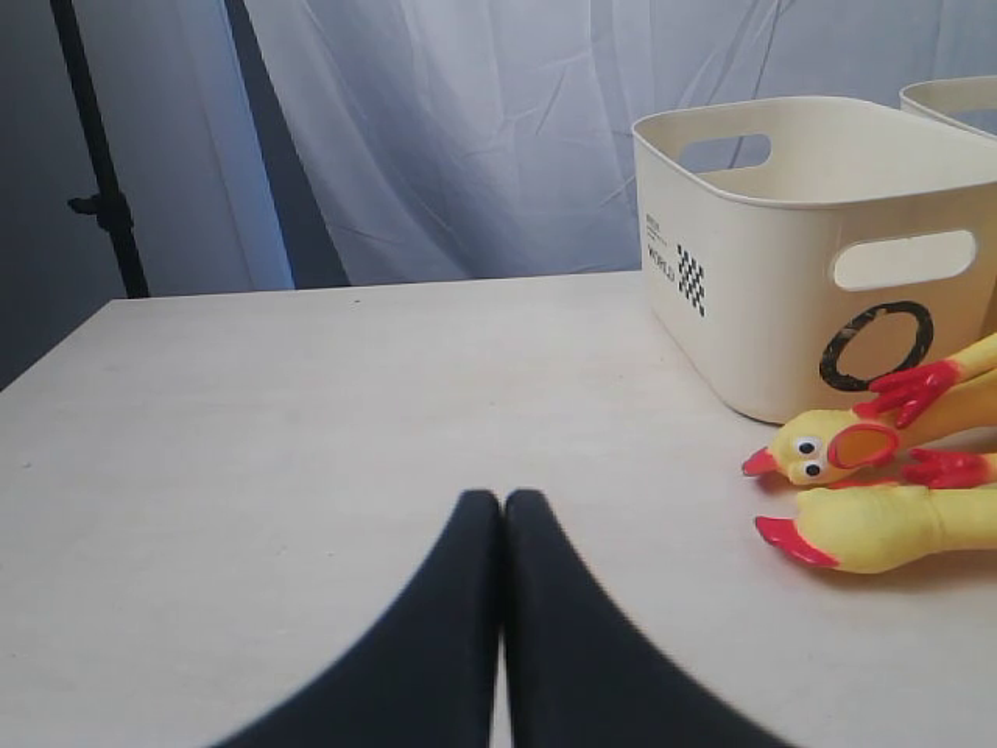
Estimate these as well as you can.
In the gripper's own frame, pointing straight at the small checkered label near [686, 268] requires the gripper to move down.
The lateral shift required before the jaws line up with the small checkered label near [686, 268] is 11.7 cm right.
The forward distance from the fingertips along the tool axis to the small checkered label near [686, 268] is 36.6 cm.
